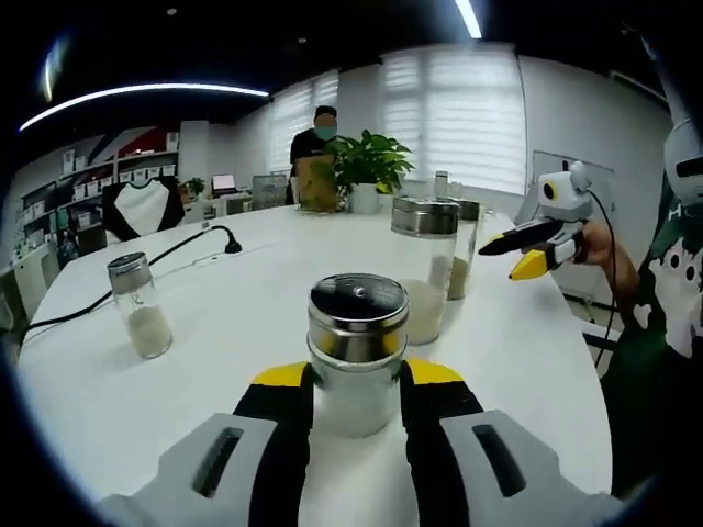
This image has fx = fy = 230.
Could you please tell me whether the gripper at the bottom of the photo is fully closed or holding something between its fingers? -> Partly open, holding a jar
Find the distance between the seasoning bottle seen at (357, 351) and the point at (365, 66). Answer in a sentence. -> Measured point to point, the seasoning bottle seen at (357, 351) and the point at (365, 66) are 3.30 m apart.
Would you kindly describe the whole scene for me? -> A gripper with yellow-tipped fingers is holding a glass jar with a metallic lid over a white table, with more lidded jars, a black cable and a potted plant nearby. Someone at the right holds a similar yellow-tipped device, and a person in a face mask is at the far side. The room behind has shelves and windows with pale blinds.
Depth to the point at (197, 392), please. Answer in a sentence. -> Relative to the camera, the point at (197, 392) sits at a depth of 0.12 m.
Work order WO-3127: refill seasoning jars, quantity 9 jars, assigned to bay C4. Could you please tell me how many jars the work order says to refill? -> The work order says to refill 9 jars.
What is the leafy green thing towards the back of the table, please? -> It is a potted plant.
how much further back is the white table seen at (220, 329) compared to the seasoning bottle seen at (357, 351)
Answer in a sentence. -> Along the optical axis, the white table seen at (220, 329) is offset behind the seasoning bottle seen at (357, 351) by 0.11 m.
